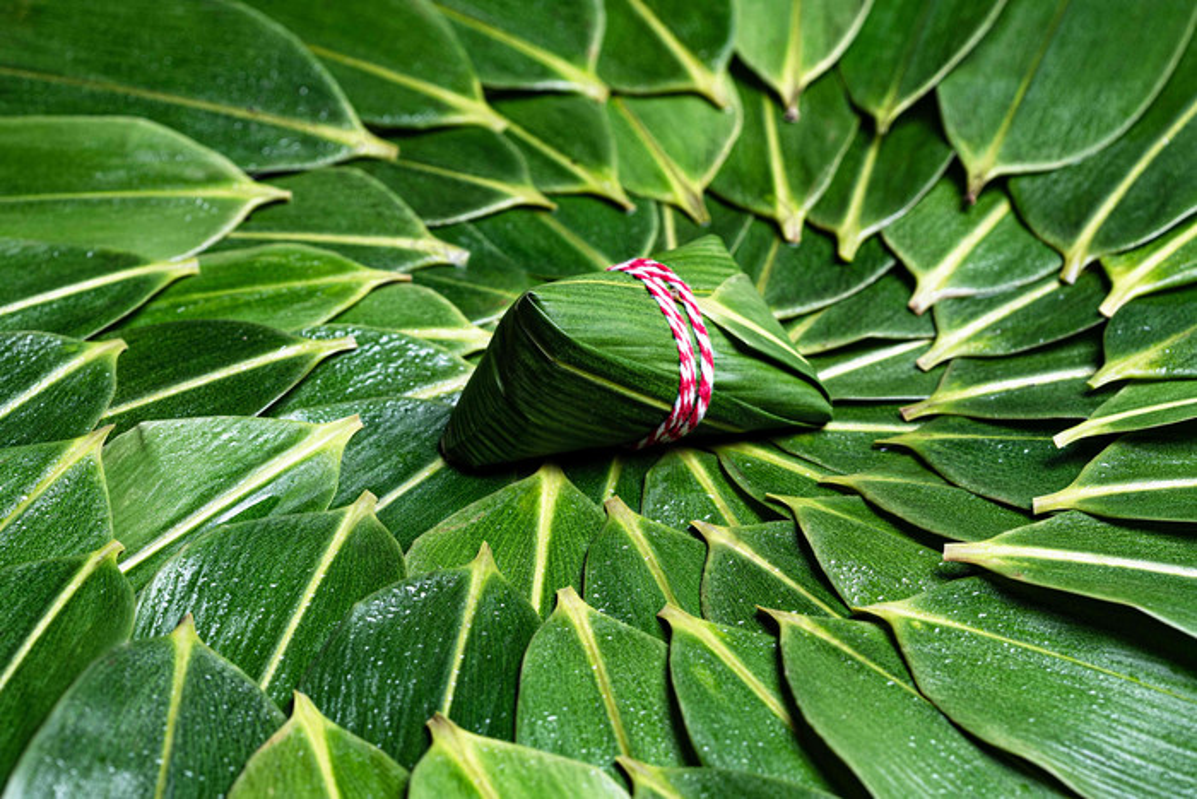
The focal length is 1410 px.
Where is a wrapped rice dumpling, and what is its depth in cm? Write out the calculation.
Location: (630, 366)
Opposite edges: (462, 394), (787, 339)
Size in the image = √((787 - 462)² + (394 - 339)²) = 330 px
Physical size ≈ 8.4 cm
Distance from the camera = focal length · physical size / size in the image = 1410 · 8.4 / 330 = 35.9 cm
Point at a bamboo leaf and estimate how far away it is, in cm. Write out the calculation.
Location: (274, 589)
Opposite edges: (134, 633), (397, 548)
Size in the image = √((397 - 134)² + (633 - 548)²) = 276 px
Physical size ≈ 6.5 cm
Distance from the camera = focal length · physical size / size in the image = 1410 · 6.5 / 276 = 33.2 cm
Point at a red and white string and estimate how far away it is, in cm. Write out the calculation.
Location: (688, 366)
Opposite edges: (662, 264), (691, 430)
Size in the image = √((691 - 662)² + (430 - 264)²) = 169 px
Physical size ≈ 4.4 cm
Distance from the camera = focal length · physical size / size in the image = 1410 · 4.4 / 169 = 36.7 cm
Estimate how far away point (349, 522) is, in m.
0.343
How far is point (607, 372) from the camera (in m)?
0.350
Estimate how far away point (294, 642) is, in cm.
32.1
